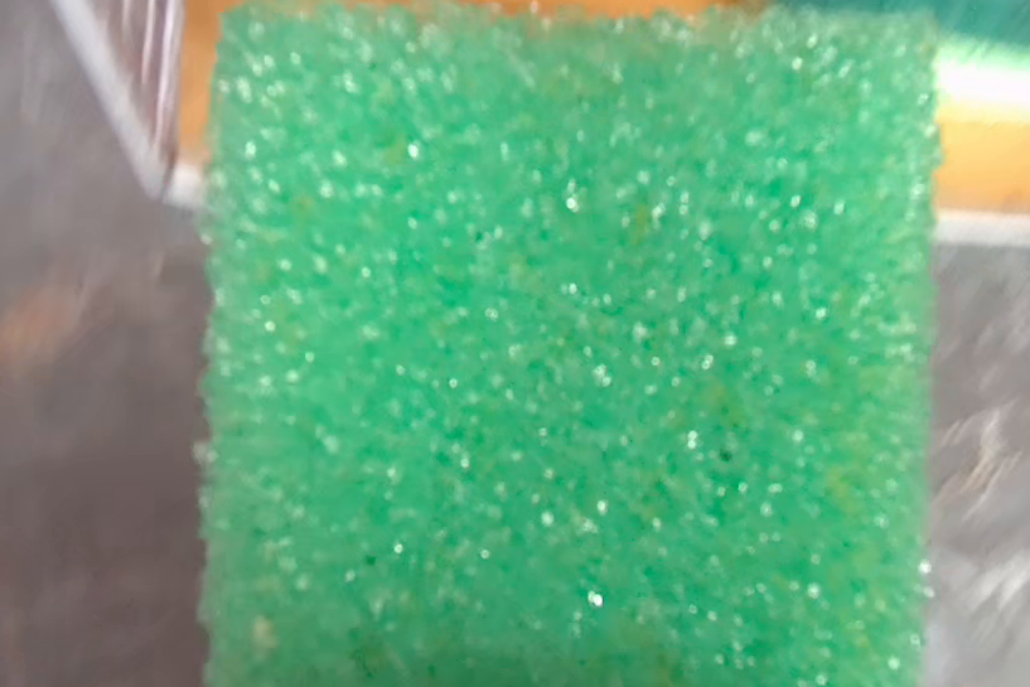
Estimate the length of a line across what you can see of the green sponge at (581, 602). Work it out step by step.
Physical span ~ 6.5 cm
Opposite edges: (205, 591), (916, 613)
Span in the image = sqrt((916 - 205)**2 + (613 - 591)**2) = 711 px
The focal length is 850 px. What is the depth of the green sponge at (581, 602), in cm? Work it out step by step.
Depth = focal length * physical span / span in the image = 850 * 6.5 / 711 = 7.8 cm
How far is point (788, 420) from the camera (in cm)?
7.8
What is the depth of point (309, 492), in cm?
7.6
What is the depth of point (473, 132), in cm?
7.7
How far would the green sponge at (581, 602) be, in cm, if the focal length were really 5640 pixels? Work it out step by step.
Depth = focal length * physical span / span in the image = 5640 * 6.5 / 711 = 51.6 cm
